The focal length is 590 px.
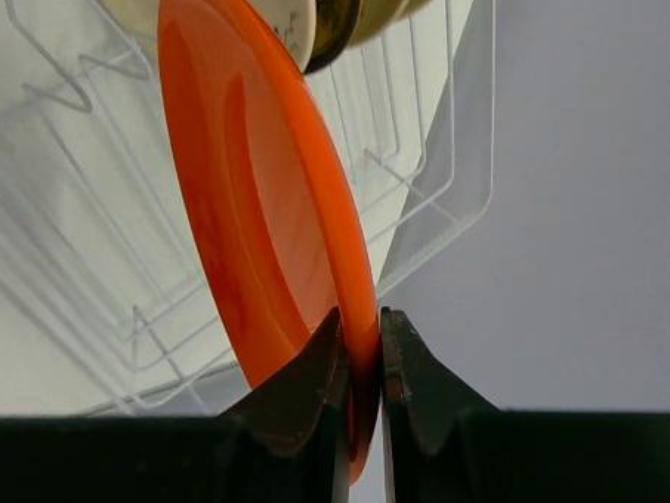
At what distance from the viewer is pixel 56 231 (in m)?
0.368

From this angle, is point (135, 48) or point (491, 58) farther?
point (491, 58)

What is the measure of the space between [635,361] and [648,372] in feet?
0.042

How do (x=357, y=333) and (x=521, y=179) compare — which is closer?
(x=357, y=333)

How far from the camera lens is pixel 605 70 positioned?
18.07 inches

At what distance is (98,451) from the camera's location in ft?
0.112

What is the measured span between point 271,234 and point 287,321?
0.102 ft

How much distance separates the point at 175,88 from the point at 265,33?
75 mm

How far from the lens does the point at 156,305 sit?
462 mm

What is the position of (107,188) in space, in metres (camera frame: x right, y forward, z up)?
(-0.145, 0.379, 0.040)

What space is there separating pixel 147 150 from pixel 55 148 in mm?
56

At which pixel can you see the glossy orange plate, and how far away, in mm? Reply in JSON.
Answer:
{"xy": [255, 179], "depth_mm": 180}

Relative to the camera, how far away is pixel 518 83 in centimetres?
52.2

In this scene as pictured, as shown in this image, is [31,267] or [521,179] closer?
[31,267]

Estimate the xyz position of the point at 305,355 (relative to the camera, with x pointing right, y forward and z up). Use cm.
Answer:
(-0.5, 10.5, -1.9)

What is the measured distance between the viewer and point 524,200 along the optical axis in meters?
0.536

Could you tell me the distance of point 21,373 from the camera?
1.373ft

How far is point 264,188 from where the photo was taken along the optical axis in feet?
0.579
